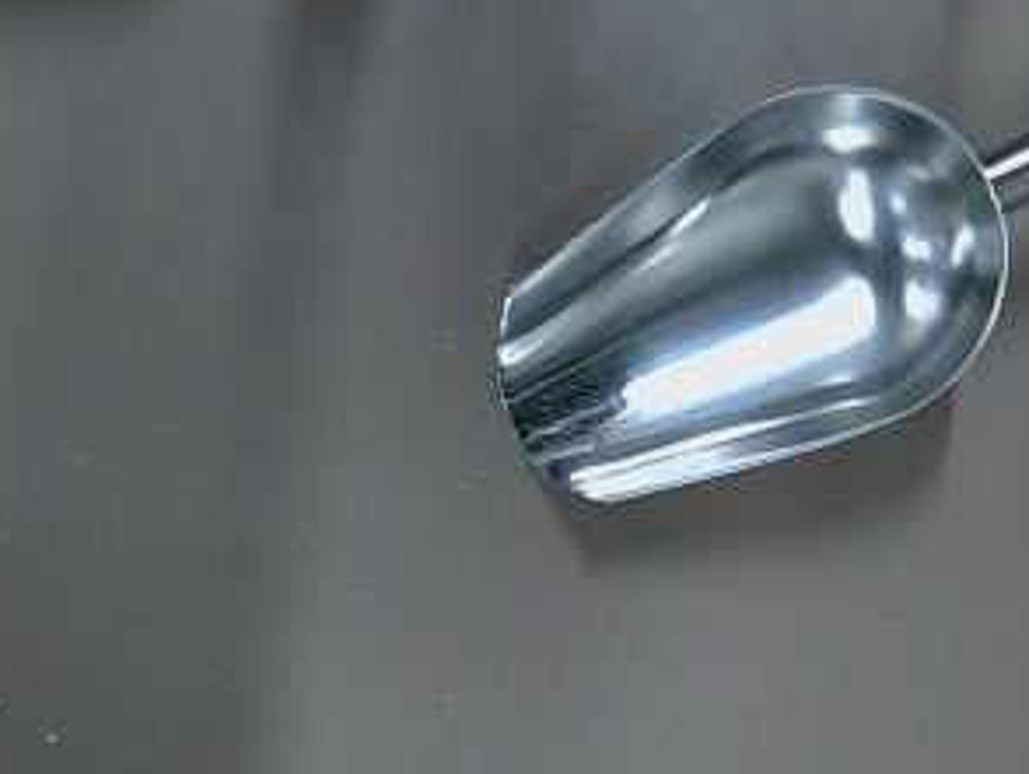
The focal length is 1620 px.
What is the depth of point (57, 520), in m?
0.485
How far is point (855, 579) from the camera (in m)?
0.491
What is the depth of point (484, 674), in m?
0.486
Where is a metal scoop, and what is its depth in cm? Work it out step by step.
Location: (799, 281)
Endpoints: (812, 90), (983, 346)
Size in the image = √((983 − 812)² + (346 − 90)²) = 308 px
Real size ≈ 8.7 cm
Depth = focal length × real size ÷ size in the image = 1620 × 8.7 ÷ 308 = 45.8 cm
